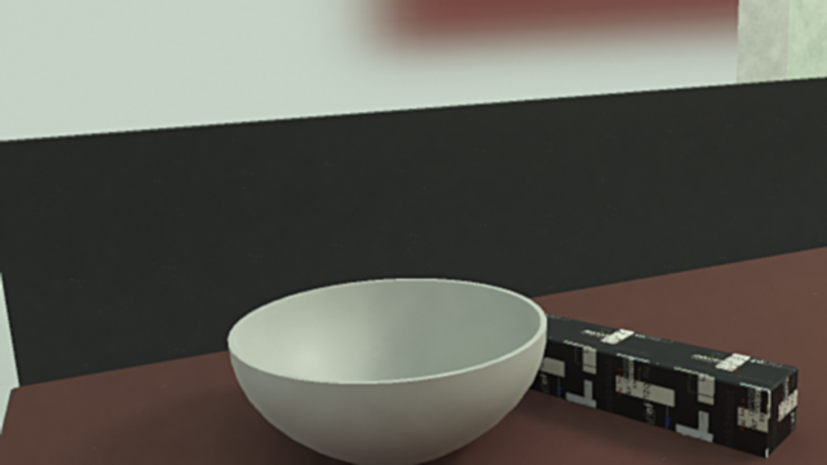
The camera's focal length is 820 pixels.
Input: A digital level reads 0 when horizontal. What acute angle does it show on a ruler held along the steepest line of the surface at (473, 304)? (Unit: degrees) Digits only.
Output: 79
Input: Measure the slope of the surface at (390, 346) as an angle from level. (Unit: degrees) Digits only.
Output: 51
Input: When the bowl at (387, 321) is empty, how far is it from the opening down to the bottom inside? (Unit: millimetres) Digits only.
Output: 52
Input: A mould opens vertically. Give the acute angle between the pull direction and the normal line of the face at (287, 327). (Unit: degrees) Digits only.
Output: 74
